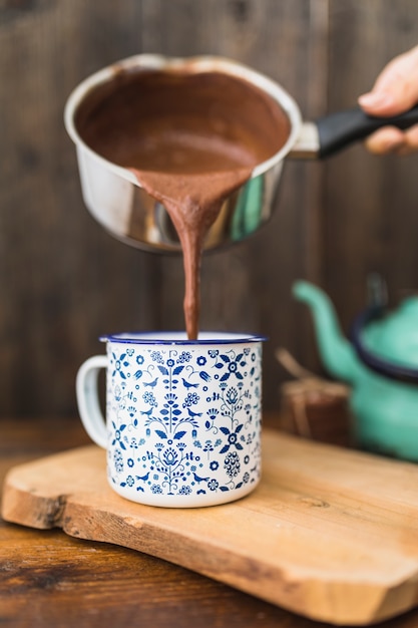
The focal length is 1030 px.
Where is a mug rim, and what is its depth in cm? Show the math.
Location: (181, 337)
Edge pixels: (99, 337), (266, 337)
Apparent size = 266 - 99 = 167 px
Real size: about 9.0 cm
Distance = focal length * real size / apparent size = 1030 * 9.0 / 167 = 55.5 cm
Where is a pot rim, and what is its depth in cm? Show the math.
Location: (196, 66)
Edge pixels: (70, 96), (297, 104)
Apparent size = sqrt((297 - 70)^2 + (104 - 96)^2) = 227 px
Real size: about 13.6 cm
Distance = focal length * real size / apparent size = 1030 * 13.6 / 227 = 61.7 cm
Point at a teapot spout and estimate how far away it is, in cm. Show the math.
Location: (328, 332)
Edge pixels: (304, 281), (351, 382)
Apparent size = sqrt((351 - 304)^2 + (382 - 281)^2) = 111 px
Real size: about 7.3 cm
Distance = focal length * real size / apparent size = 1030 * 7.3 / 111 = 67.7 cm
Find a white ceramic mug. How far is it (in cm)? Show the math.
Location: (176, 416)
Edge pixels: (90, 358), (259, 473)
Apparent size = sqrt((259 - 90)^2 + (473 - 358)^2) = 204 px
Real size: about 10.0 cm
Distance = focal length * real size / apparent size = 1030 * 10.0 / 204 = 50.5 cm
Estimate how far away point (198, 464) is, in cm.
50.3
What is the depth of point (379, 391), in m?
0.630
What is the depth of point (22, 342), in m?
0.771
